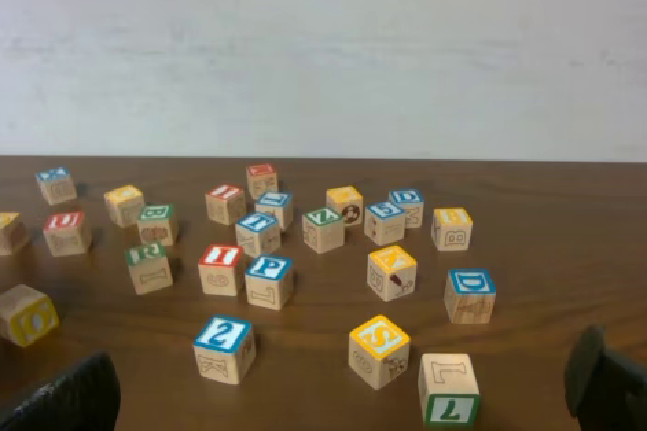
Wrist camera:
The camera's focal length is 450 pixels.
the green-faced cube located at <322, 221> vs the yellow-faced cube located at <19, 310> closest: yellow-faced cube
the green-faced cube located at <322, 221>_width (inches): 1.5
